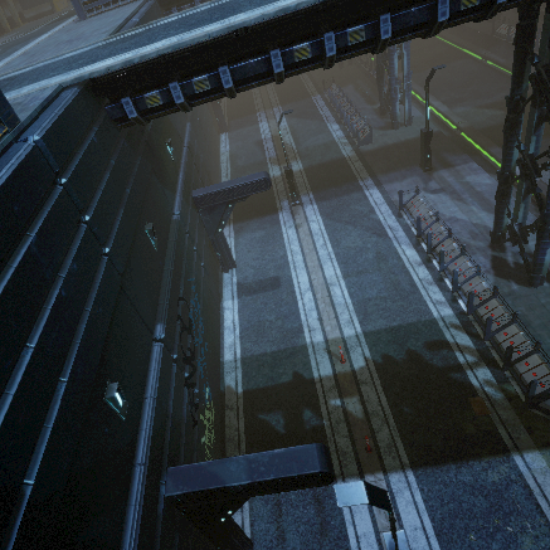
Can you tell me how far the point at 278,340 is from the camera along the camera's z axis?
17393 mm

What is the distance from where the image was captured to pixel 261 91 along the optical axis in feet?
129

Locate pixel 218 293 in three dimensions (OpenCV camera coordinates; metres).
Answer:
(-2.84, 0.87, 19.69)

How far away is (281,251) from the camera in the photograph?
841 inches

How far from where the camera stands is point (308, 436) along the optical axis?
14.4 m

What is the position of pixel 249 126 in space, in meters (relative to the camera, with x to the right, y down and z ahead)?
(-2.25, -12.92, 33.74)

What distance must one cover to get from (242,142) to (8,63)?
19251 mm

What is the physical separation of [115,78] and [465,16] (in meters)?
8.77

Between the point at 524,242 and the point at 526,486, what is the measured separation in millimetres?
8392

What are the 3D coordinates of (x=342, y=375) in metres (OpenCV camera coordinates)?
(2.41, 3.63, 15.68)

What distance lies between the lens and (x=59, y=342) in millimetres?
6330

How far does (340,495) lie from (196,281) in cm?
952

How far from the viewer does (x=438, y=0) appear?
9.20 m

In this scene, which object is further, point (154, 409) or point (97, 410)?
point (154, 409)

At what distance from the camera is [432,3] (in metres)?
9.34

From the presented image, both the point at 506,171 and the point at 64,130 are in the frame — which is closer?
the point at 64,130

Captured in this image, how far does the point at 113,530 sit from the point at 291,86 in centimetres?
3885

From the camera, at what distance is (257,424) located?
1503cm

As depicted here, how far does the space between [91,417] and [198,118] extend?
70.4ft

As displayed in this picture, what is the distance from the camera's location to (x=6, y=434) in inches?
195

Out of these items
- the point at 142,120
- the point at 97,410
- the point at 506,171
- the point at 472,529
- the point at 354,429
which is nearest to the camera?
the point at 97,410

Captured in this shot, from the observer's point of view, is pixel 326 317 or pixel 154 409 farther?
pixel 326 317

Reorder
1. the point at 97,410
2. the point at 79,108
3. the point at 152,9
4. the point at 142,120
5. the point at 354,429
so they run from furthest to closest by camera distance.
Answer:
the point at 152,9 > the point at 354,429 > the point at 142,120 > the point at 79,108 > the point at 97,410
